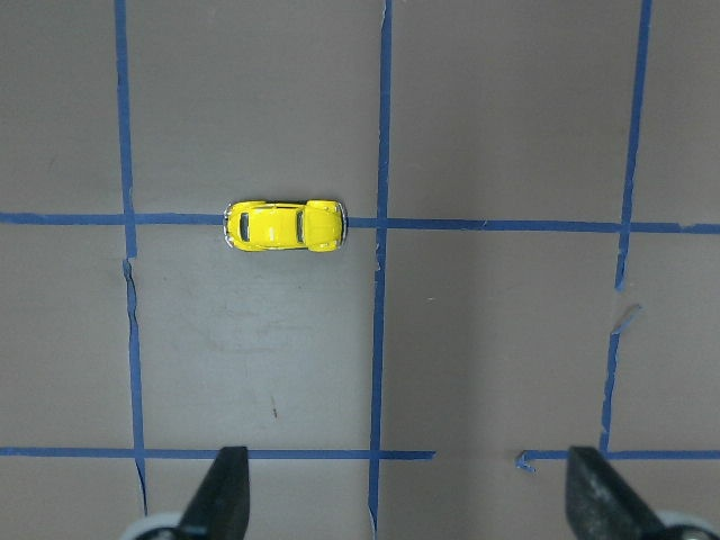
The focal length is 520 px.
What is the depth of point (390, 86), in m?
0.49
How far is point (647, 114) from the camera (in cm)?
50.1
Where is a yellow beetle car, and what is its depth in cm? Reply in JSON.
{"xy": [255, 225], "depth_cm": 46.6}
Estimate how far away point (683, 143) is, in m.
0.51
